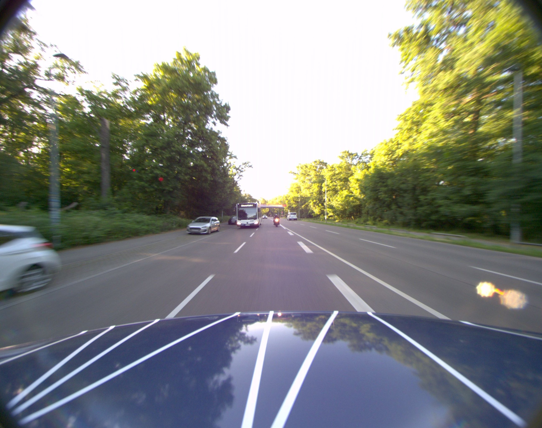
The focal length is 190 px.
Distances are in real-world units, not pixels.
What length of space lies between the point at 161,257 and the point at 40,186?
22.2m

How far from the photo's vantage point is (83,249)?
9378 mm

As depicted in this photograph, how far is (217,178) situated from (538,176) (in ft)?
76.4

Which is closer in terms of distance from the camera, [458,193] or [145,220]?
[458,193]

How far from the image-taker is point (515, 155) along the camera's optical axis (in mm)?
9379

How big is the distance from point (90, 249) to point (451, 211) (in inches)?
823

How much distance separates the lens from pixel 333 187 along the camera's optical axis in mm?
42508

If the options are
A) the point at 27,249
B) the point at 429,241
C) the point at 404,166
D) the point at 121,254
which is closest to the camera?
the point at 27,249

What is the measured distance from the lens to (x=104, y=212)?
48.5 ft

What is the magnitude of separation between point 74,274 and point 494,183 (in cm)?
1728

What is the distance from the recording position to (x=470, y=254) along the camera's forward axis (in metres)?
7.32

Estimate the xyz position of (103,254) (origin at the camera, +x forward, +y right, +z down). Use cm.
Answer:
(832, -736, 169)

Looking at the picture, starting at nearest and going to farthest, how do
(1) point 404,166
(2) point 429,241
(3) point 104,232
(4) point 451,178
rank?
(2) point 429,241
(3) point 104,232
(4) point 451,178
(1) point 404,166

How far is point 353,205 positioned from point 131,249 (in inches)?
1142

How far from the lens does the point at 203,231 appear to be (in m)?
15.2

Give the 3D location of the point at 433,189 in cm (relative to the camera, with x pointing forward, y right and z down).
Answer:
(1606, 1364, -229)

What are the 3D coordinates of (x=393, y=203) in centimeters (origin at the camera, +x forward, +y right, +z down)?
(2128, 1358, -137)

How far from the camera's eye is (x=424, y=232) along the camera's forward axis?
1546 cm

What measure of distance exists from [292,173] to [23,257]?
251ft

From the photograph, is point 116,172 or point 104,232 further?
point 116,172

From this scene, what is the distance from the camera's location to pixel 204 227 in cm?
1534

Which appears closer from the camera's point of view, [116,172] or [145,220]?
[145,220]

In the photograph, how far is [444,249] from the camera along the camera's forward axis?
831 cm
